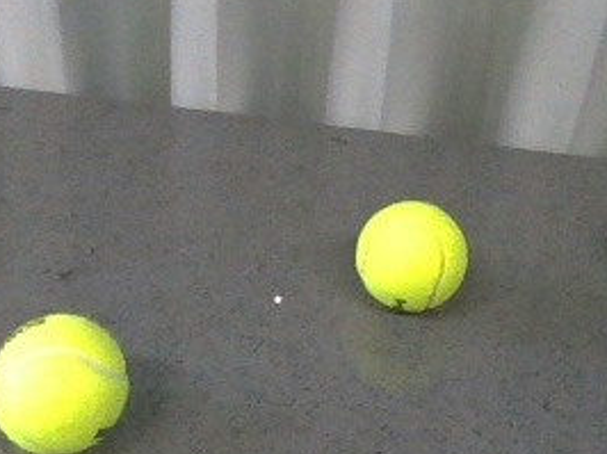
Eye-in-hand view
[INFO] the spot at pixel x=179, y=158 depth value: 698 mm
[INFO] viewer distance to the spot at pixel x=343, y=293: 574 mm
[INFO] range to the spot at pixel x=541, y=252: 641 mm
